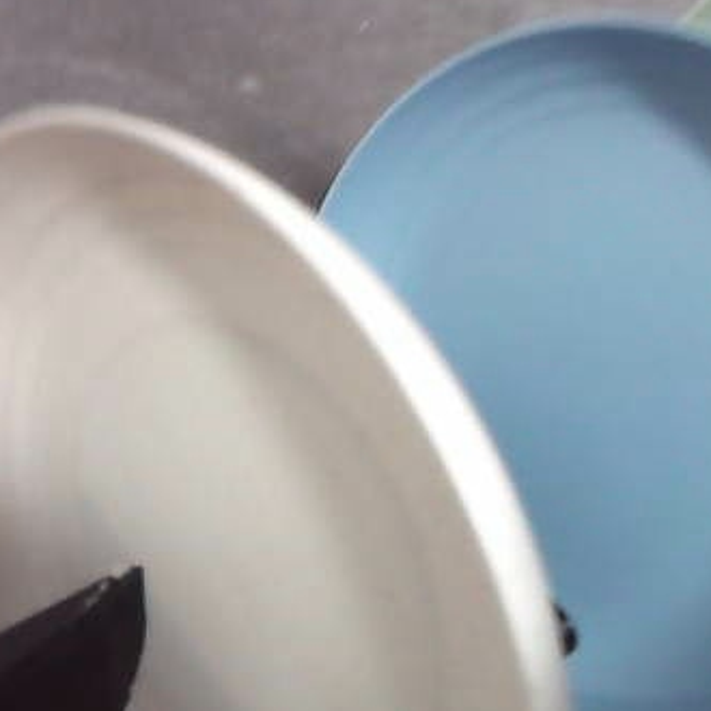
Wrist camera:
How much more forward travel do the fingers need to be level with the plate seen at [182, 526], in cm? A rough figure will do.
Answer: 9
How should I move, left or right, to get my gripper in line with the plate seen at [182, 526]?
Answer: left
